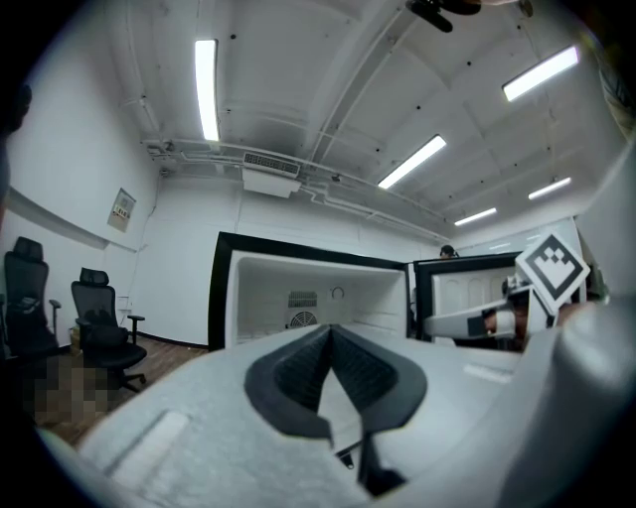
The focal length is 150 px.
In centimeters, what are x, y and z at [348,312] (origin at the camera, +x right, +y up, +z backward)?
(8.8, -20.1, -48.6)

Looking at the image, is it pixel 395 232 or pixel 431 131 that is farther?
pixel 395 232

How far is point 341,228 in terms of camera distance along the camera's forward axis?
10.675 ft

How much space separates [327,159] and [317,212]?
1.098 metres

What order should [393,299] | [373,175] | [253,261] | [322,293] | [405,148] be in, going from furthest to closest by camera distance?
[373,175]
[405,148]
[322,293]
[393,299]
[253,261]

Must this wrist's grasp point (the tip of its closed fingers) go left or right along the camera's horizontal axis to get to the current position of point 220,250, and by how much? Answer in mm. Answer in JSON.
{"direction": "left", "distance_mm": 138}

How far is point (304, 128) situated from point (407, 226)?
11.000ft

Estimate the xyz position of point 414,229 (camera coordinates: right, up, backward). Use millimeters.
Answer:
(2622, 667, -3836)

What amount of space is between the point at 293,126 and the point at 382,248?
318.6cm

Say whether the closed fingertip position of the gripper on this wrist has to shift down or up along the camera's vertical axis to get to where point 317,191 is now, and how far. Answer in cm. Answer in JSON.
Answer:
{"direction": "up", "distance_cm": 117.9}

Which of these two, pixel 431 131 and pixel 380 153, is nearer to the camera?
pixel 431 131

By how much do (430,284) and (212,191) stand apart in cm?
331.8

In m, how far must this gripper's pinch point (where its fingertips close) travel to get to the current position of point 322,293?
0.355

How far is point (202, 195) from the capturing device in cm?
225.2

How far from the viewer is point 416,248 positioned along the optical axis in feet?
13.757

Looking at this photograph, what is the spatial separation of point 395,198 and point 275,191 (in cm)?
291.3

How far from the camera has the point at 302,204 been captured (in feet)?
9.826

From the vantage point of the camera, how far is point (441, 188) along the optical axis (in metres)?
3.071

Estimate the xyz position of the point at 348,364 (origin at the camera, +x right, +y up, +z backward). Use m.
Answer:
(0.017, -0.072, -0.083)

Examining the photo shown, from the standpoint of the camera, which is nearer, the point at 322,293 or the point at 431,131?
the point at 322,293

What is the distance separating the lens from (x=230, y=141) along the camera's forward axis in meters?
1.971

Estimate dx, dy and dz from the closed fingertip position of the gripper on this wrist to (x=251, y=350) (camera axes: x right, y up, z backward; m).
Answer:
(-0.046, 0.000, 0.041)

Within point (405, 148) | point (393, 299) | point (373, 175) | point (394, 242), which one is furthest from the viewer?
point (394, 242)

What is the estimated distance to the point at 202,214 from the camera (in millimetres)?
2219

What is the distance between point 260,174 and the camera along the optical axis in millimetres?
2114

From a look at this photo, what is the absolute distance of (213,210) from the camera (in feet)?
7.563

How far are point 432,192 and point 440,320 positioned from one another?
4583 millimetres
